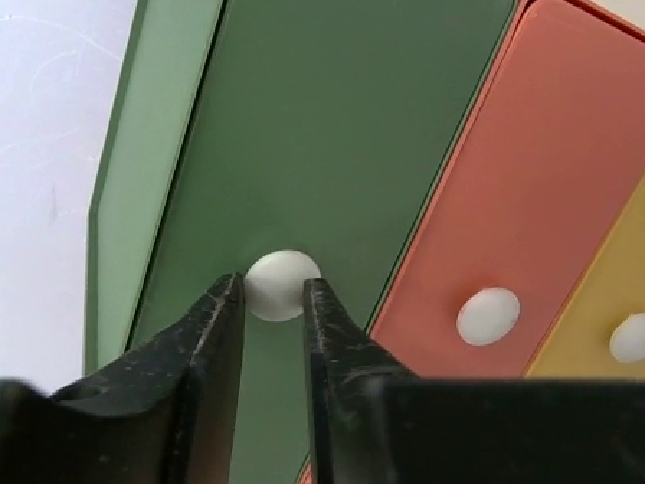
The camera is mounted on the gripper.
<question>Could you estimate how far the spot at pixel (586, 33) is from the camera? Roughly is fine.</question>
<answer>Around 15 cm.</answer>
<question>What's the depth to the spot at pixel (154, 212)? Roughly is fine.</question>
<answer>Around 14 cm.</answer>
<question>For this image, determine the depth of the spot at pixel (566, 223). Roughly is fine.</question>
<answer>Around 18 cm.</answer>
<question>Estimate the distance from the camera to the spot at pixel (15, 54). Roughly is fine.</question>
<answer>Around 39 cm.</answer>
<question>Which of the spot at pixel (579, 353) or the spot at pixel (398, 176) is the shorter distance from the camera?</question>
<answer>The spot at pixel (398, 176).</answer>
